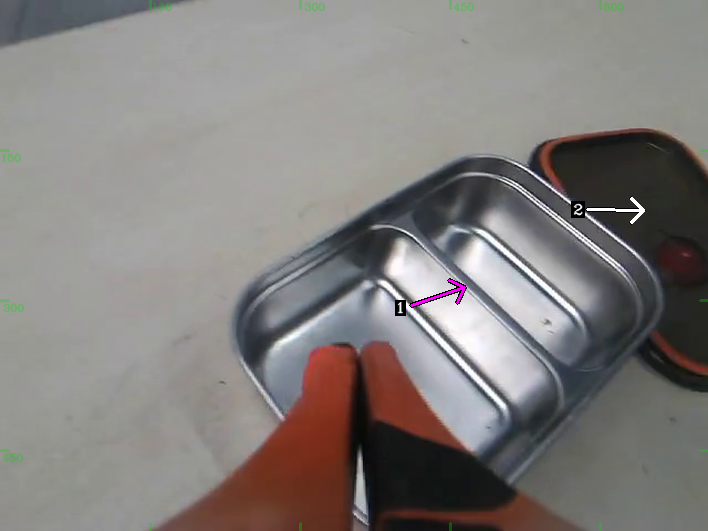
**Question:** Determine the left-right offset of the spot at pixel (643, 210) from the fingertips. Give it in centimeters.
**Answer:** 22.6 cm right, more or less.

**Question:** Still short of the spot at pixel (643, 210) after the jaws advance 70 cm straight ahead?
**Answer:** No.

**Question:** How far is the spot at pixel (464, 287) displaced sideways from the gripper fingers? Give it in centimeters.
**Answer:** Close to 6.2 cm right.

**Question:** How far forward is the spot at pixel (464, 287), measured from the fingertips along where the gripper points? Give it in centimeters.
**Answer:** 18.0 cm ahead.

